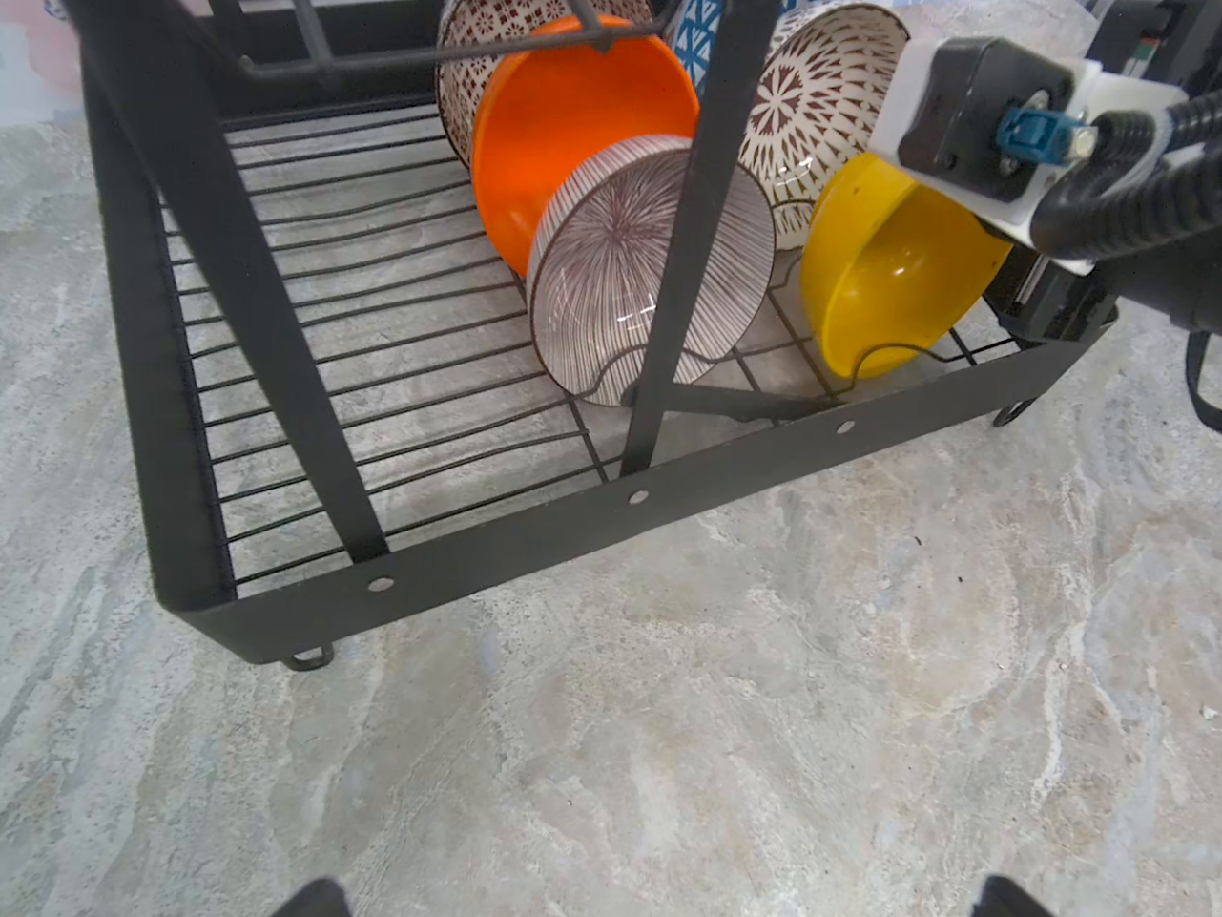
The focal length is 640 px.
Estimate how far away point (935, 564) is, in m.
0.321
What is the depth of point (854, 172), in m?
0.286
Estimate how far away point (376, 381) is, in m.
0.308
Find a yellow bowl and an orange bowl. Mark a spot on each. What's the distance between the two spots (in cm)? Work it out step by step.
Yellow bowl: pixel (901, 257), depth: about 32.2 cm
Orange bowl: pixel (571, 102), depth: about 29.4 cm
Gap across the image: about 17.1 cm
Depth gap = 32.2 - 29.4 = 2.8 cm
Distance = sqrt(gap across the image^2 + depth gap^2) = sqrt(17.1^2 + 2.8^2) = 17.3 cm
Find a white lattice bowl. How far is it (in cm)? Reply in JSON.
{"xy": [838, 42], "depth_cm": 33.7}
